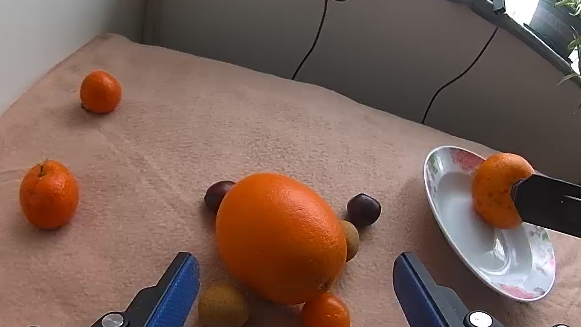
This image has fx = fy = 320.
Picture the camera frozen in place: which way must the small orange fruit at (50, 194) move to reach the horizontal centre of the image?
a. left
b. right
b
What should the robot do to move the small orange fruit at (50, 194) to where the large orange at (281, 240) is? Give the distances along the camera's left/right, up/down and forward/back.
a. right by 13.0cm, then down by 1.9cm, then forward by 0.4cm
b. left by 13.0cm, then down by 1.9cm, then forward by 0.4cm
a
Is the large orange at (281, 240) narrow enough to fit in a gripper that opens to 3cm?
a. Yes
b. No
b
